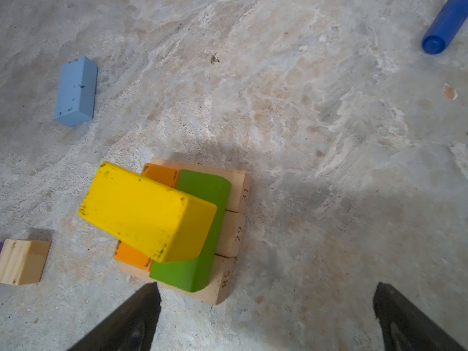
Query: If the wrist turned the camera toward the orange block at (125,254), would it be turning left or right?
Result: Left
Query: Does hugging the right side of the frame give more or less clearance from the orange block at (125,254) than hugging the left side?
Result: More
Query: If every pixel's x were replaced by width minus x, which side would the yellow arch block at (153,216) land on, left or right?
Result: Right
Query: Swinging the camera to the right, is the yellow arch block at (153,216) lost from view later or earlier than the middle of the current shot?
Result: Earlier
